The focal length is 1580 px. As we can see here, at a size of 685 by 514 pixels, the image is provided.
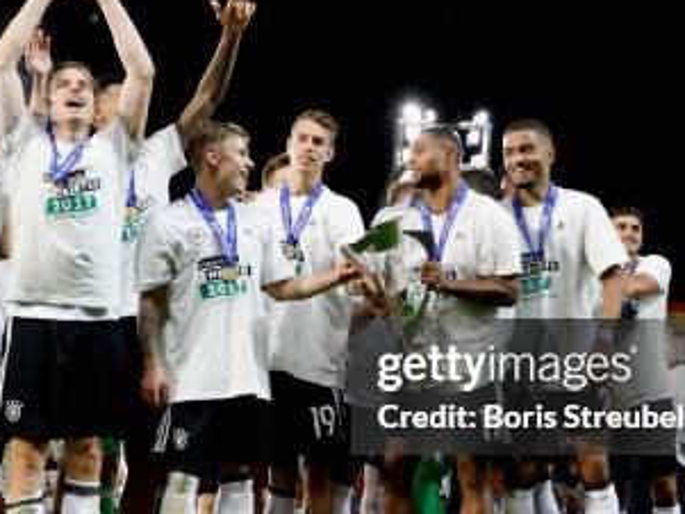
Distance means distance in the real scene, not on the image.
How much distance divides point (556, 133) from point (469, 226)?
3403 centimetres

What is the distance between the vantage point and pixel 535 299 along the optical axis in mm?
8992

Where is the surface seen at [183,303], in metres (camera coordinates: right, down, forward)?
(-0.81, 0.24, 8.08)

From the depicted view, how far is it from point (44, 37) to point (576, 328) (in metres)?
3.45

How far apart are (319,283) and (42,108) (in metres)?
1.87

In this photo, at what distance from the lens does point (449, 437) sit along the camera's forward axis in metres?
8.37

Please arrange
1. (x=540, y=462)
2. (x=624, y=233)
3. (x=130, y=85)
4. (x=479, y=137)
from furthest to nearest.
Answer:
(x=479, y=137) > (x=624, y=233) > (x=540, y=462) > (x=130, y=85)

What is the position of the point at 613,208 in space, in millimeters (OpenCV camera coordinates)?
(1925, -350, 11466)

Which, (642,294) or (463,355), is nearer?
(463,355)

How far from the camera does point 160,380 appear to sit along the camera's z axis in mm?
7817

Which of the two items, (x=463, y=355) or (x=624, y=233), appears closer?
(x=463, y=355)

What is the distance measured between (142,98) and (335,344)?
6.99 ft

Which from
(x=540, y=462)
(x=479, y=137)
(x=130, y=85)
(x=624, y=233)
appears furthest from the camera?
(x=479, y=137)

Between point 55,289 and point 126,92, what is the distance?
105 cm

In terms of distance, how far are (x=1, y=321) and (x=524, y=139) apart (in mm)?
3122

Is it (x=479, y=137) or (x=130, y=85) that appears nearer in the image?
(x=130, y=85)

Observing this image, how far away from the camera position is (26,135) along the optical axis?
781cm

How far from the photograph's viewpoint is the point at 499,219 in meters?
8.42

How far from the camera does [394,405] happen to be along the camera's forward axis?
340 inches

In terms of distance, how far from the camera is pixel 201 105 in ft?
27.8

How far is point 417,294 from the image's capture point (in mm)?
8384

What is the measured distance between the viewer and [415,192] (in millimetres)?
9561

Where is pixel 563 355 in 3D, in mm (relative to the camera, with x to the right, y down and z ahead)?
(1221, 549, 8921)
